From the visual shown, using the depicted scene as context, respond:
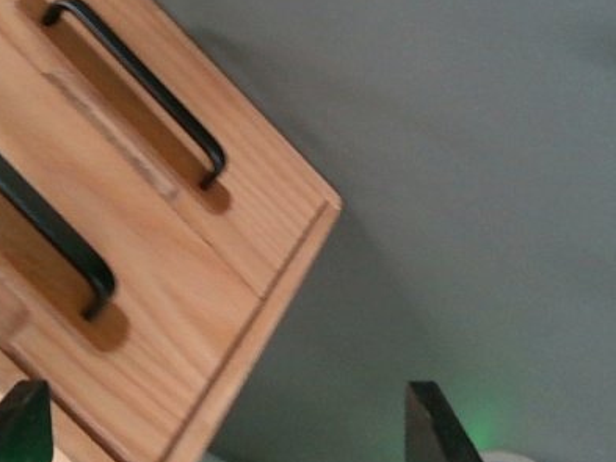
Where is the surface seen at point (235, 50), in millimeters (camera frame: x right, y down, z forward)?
(-64, -158, 518)

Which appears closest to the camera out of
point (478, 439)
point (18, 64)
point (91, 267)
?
point (91, 267)

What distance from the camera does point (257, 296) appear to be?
1.367ft

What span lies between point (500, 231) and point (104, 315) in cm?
34.8

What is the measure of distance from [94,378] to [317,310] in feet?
1.21

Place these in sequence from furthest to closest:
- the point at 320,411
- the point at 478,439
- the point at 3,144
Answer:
the point at 320,411 → the point at 478,439 → the point at 3,144

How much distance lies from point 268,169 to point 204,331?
17.9 centimetres

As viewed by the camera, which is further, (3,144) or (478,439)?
(478,439)

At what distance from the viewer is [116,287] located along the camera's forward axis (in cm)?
30.7

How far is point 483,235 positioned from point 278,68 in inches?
9.07

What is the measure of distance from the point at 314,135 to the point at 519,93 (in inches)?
6.80

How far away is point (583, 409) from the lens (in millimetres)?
608

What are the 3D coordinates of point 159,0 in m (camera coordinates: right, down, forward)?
(-0.132, -0.204, 0.513)

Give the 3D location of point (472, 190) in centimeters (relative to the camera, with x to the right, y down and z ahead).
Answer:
(13.7, -3.5, 52.0)

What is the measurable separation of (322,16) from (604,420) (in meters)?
0.46

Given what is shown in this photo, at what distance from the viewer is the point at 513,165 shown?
0.50 meters

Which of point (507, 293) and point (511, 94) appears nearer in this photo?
point (511, 94)

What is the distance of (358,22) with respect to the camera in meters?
0.47

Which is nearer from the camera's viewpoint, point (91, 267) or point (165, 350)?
point (91, 267)

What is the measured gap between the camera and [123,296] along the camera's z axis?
33.9 cm

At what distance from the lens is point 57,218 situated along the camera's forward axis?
0.29 metres

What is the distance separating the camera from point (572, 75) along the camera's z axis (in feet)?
1.46

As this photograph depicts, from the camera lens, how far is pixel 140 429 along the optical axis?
30.6 cm
